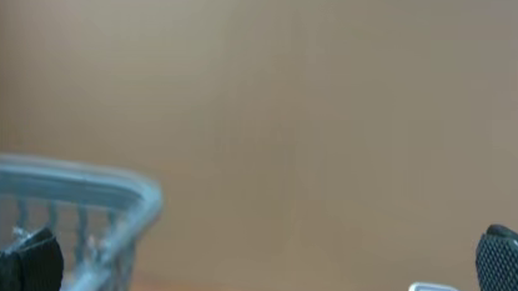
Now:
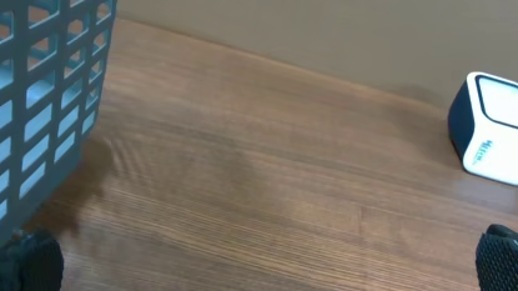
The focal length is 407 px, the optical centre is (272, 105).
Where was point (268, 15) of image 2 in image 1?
[242, 262]
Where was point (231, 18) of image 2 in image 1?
[211, 268]
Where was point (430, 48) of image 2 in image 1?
[378, 269]
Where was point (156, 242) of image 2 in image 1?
out of view
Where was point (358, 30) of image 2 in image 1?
[317, 263]
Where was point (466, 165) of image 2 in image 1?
out of view
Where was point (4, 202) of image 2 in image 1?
out of view
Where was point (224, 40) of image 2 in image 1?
[207, 287]
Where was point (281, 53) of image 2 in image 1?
out of view
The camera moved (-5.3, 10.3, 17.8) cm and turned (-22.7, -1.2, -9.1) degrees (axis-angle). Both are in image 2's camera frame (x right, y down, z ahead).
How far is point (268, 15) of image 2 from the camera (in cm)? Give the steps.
In image 1: (242, 262)
Lens distortion: small
Without the rotation = (242, 262) rotated by (22.7, 1.2, 9.1) degrees = (242, 89)
Shift in y = 89 − 15 = 74 px
Pixels from centre = 89 − 105 = -16 px
Depth = (focal length × move down − pixels from centre × move ahead) ÷ shift = (407 × 10.3 − (-16) × 17.8) ÷ 74 = (4192.1 − (-284.8)) ÷ 74 = 4476.9 ÷ 74 = 60.5 cm
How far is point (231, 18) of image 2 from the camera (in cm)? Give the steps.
In image 1: (211, 268)
Lens distortion: small
Without the rotation = (211, 268) rotated by (22.7, 1.2, 9.1) degrees = (213, 89)
Shift in y = 89 − 18 = 71 px
Pixels from centre = 89 − 105 = -16 px
Depth = (focal length × move down − pixels from centre × move ahead) ÷ shift = (407 × 10.3 − (-16) × 17.8) ÷ 71 = (4192.1 − (-284.8)) ÷ 71 = 4476.9 ÷ 71 = 63.1 cm
